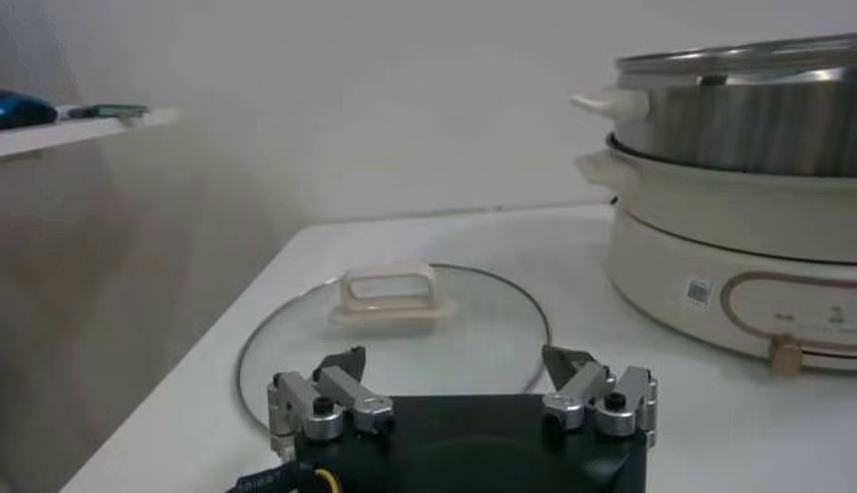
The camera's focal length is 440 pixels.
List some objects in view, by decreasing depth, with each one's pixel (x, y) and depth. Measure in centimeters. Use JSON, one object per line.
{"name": "glass pot lid", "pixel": [422, 328], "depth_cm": 41.5}
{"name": "white electric cooker", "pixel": [733, 170], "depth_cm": 28.7}
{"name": "stainless steel steamer pot", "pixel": [789, 107], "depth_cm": 25.7}
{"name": "glass pot lid", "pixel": [829, 51], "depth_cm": 24.1}

